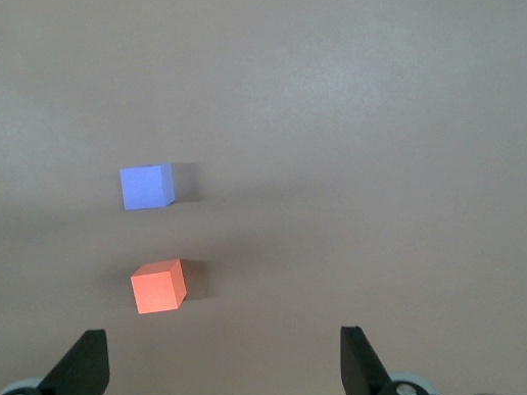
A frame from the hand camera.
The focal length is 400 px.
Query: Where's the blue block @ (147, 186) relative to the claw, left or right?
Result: left
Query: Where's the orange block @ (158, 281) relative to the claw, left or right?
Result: left
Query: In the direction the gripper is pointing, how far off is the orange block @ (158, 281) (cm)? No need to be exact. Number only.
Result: 41
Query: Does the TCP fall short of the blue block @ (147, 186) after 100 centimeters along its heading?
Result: Nope
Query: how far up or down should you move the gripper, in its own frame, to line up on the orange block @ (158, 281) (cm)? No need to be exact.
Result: down by 12
